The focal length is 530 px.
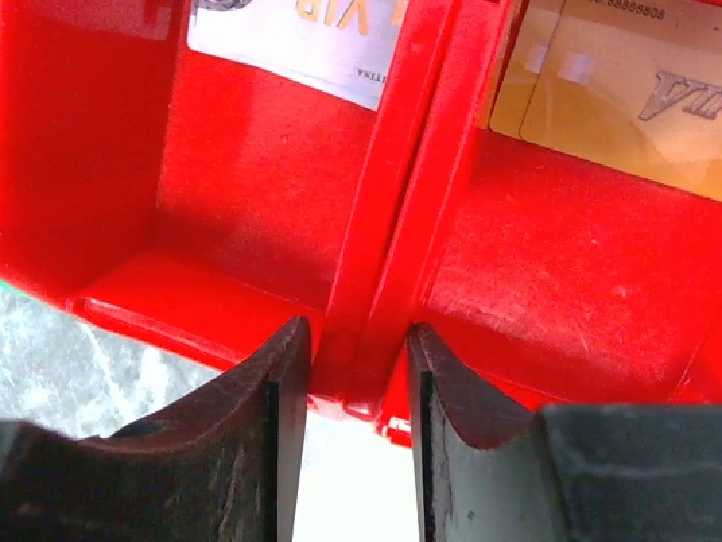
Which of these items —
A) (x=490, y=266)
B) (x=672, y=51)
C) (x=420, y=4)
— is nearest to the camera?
(x=420, y=4)

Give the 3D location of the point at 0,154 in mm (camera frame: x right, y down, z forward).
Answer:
(-103, -33, 154)

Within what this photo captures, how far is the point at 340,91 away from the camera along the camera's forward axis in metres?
0.19

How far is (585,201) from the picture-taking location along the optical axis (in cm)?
18.5

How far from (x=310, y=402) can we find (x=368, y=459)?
10.8 centimetres

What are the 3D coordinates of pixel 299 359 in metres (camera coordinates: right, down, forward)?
(-0.015, 0.021, 0.129)

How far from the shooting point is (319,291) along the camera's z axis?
0.703 feet

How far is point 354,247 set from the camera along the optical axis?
13.5 centimetres

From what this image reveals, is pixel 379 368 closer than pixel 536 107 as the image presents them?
Yes

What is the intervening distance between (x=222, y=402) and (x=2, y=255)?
0.12 metres

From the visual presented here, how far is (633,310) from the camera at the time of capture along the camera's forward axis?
0.19 m

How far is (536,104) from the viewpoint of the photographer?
0.17 meters

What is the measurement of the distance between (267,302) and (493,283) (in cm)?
8.9

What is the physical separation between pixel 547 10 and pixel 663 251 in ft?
0.30

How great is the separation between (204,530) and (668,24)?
7.25 inches

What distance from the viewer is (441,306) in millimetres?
207

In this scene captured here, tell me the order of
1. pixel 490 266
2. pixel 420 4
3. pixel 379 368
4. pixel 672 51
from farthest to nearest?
pixel 490 266 > pixel 672 51 > pixel 379 368 > pixel 420 4

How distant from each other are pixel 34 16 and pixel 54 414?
0.21m

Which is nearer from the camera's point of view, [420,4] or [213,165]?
[420,4]

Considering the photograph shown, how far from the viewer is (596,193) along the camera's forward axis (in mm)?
183

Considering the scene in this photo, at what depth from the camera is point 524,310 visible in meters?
0.20

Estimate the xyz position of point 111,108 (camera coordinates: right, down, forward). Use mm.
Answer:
(-87, -56, 186)
